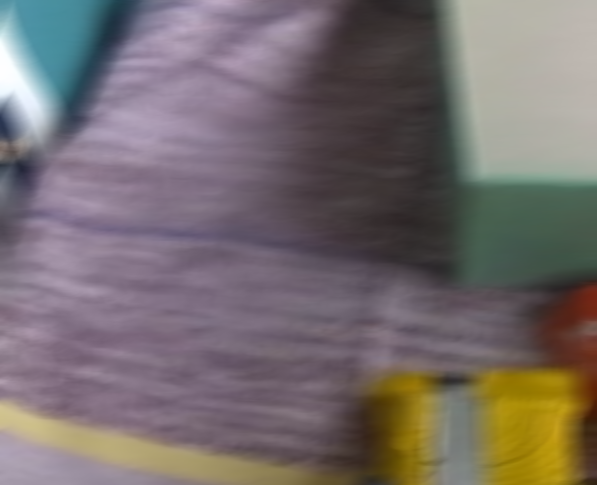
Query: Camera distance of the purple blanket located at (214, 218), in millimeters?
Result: It's 270mm away.
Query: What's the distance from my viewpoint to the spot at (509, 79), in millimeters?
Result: 302mm from the camera.
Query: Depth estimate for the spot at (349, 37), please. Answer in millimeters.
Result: I'd estimate 331mm.
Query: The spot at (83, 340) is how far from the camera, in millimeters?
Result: 245mm from the camera.
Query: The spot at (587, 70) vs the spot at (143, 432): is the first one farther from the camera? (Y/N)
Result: Y
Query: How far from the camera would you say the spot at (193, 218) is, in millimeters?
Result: Its depth is about 273mm.
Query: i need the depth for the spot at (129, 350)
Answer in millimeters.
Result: Estimated at 240mm.
